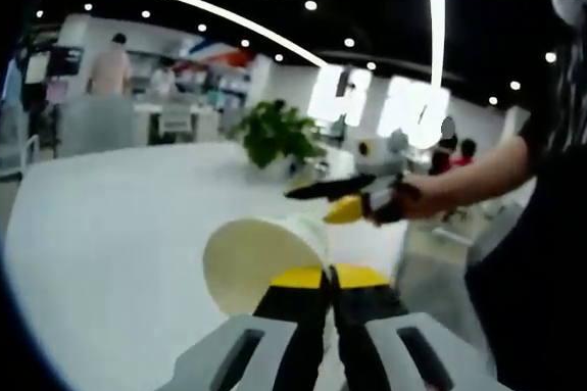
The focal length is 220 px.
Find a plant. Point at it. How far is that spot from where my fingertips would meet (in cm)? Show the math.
Where the fingertips would meet: pixel (318, 255), depth: about 12.4 cm
Plant: pixel (275, 132), depth: about 75.7 cm
Forward = object depth - fingertip depth = 75.7 - 12.4 = 63.3 cm
Right of the fingertips: about -16.9 cm
Down from the fingertips: about -19.2 cm
Straight-line distance = sqrt(forward^2 + right^2 + down^2) = sqrt(63.3^2 + (-16.9)^2 + (-19.2)^2) = 68.3 cm
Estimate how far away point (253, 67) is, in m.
5.479
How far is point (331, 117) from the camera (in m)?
5.586
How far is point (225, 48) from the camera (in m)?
4.622
